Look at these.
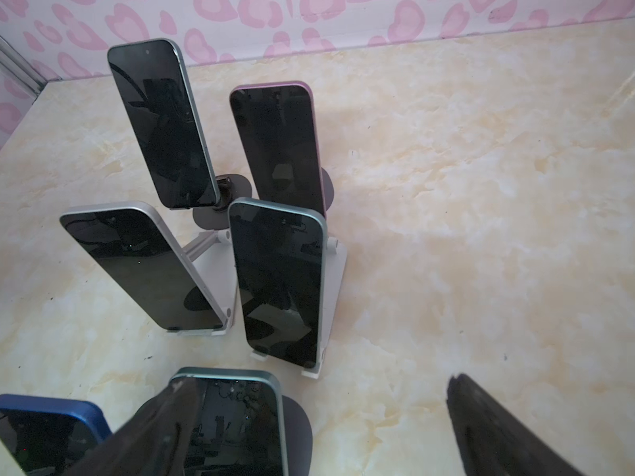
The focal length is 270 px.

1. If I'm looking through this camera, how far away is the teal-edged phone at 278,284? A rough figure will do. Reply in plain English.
That's 0.20 meters.
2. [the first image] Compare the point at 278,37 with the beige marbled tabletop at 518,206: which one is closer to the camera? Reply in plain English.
That would be the beige marbled tabletop at 518,206.
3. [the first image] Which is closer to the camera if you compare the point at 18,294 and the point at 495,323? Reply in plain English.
It looks like the point at 495,323 is nearer.
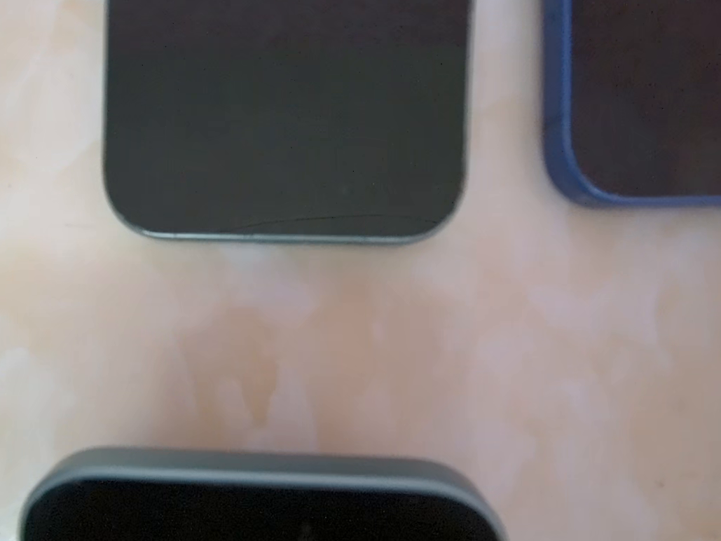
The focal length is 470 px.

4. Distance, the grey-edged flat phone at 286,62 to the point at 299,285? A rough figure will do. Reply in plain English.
Roughly 0.04 meters in a straight line.
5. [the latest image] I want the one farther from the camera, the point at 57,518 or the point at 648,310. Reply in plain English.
Looks like the point at 648,310.
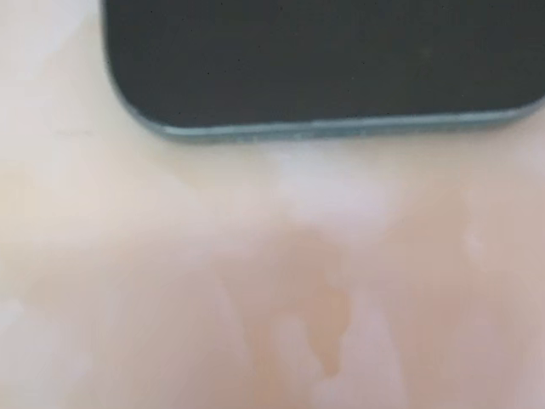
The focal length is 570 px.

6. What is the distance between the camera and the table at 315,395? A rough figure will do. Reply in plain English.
It's roughly 0.09 meters from the lens.
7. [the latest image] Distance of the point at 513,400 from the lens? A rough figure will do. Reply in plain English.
Around 0.09 meters.
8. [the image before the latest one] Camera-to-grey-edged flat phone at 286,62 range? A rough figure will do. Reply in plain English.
Around 0.09 meters.
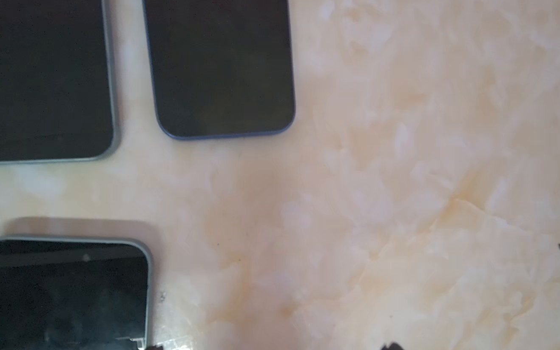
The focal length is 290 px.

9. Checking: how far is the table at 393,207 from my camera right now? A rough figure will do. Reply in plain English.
Estimated at 0.18 meters.
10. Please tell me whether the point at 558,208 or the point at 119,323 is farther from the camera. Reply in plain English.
The point at 558,208, by depth.
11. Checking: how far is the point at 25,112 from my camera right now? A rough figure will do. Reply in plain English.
That's 0.12 meters.
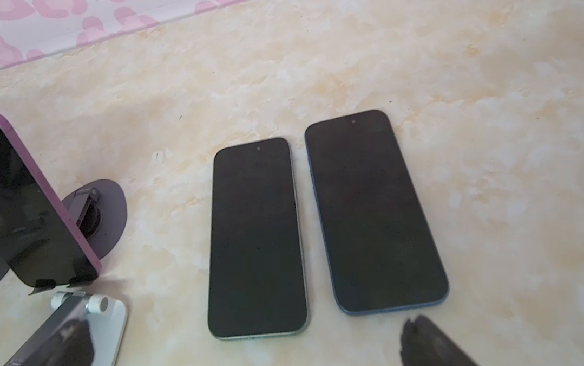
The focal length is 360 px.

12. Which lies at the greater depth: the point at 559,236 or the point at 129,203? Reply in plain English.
The point at 129,203.
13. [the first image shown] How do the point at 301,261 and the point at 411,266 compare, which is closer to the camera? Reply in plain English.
Should be the point at 301,261.
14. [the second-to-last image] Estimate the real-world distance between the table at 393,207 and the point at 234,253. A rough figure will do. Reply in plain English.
Close to 0.10 meters.
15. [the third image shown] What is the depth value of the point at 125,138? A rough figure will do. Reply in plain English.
Its depth is about 0.10 meters.
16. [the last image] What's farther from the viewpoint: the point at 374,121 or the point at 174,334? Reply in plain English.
The point at 374,121, by depth.
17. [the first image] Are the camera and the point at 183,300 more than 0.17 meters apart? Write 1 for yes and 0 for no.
1
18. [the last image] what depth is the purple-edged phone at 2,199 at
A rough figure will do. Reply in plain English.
Approximately 0.23 meters.
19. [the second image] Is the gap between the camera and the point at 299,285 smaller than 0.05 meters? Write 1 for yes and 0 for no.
0
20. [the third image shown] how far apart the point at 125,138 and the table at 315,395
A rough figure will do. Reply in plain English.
It's about 0.05 meters.
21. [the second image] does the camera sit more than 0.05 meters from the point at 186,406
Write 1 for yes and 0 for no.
1
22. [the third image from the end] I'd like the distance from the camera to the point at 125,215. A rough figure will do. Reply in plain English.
Approximately 0.09 meters.
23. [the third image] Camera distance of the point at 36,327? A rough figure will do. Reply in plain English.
It's about 0.09 meters away.
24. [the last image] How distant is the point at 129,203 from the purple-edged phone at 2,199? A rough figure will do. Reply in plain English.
My estimate is 0.11 meters.
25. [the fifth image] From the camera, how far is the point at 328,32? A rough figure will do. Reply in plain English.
That's 0.39 meters.
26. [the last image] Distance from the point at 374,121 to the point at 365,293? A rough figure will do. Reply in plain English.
Best guess: 0.13 meters.
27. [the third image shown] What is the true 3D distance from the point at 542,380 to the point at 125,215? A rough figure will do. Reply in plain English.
It comes to 0.07 meters.
